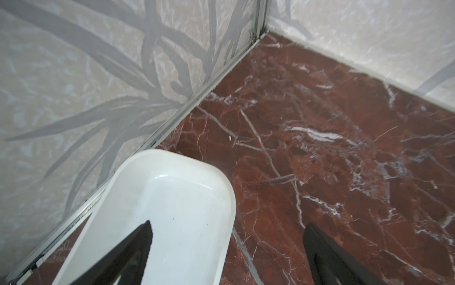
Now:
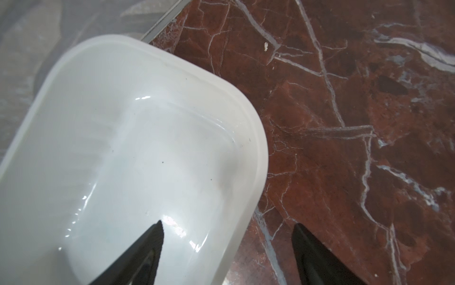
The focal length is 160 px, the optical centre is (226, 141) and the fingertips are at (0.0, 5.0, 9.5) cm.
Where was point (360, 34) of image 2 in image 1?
[277, 126]
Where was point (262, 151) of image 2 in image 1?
[233, 198]
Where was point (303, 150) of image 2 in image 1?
[261, 194]
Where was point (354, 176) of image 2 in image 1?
[292, 205]
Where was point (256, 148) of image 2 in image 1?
[229, 195]
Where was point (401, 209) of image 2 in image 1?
[322, 220]
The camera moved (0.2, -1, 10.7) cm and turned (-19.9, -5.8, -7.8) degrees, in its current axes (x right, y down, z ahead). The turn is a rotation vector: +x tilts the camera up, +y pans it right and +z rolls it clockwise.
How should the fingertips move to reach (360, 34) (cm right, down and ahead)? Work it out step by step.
Match in image 1: (277, 126)
Lens distortion: small
Without the rotation = (277, 126) rotated by (19.9, 5.8, 7.8) degrees = (307, 73)
Disparity in x = 307 - 360 = -53 px
Pixels from centre = 307 - 226 = 81 px
Depth = (focal length * move right - pixels from centre * move ahead) / disparity = (160 * 0.2 - 81 * 10.7) / (-53) = (32 - 866.7) / (-53) = -834.7 / (-53) = 15.7 cm
Right of the camera ~ 13.2 cm
Down from the camera ~ -9.9 cm
From the fingertips = (right, down, depth) - fingertips = (13.2, -9.9, 15.7) - (0.0, 5.0, 9.5) = (13.2, -14.9, 6.2) cm
Would the fingertips close on that exact spot? no
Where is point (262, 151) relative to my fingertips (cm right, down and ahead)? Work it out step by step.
Match in image 1: (233, 198)
Lens distortion: small
Without the rotation = (233, 198) rotated by (19.9, 5.8, 7.8) degrees = (245, 142)
Disparity in x = 245 - 262 = -17 px
Pixels from centre = 245 - 226 = 19 px
Depth = (focal length * move right - pixels from centre * move ahead) / disparity = (160 * 0.2 - 19 * 10.7) / (-17) = (32 - 203.3) / (-17) = -171.3 / (-17) = 10.1 cm
Right of the camera = (x - centre x) * depth / focal length = (262 - 226) * 10.1 / 160 = 2.3 cm
Down from the camera = (y - centre y) * depth / focal length = (151 - 141) * 10.1 / 160 = 0.6 cm
From the fingertips = (right, down, depth) - fingertips = (2.3, 0.6, 10.1) - (0.0, 5.0, 9.5) = (2.3, -4.4, 0.6) cm
Would the fingertips close on that exact spot? no
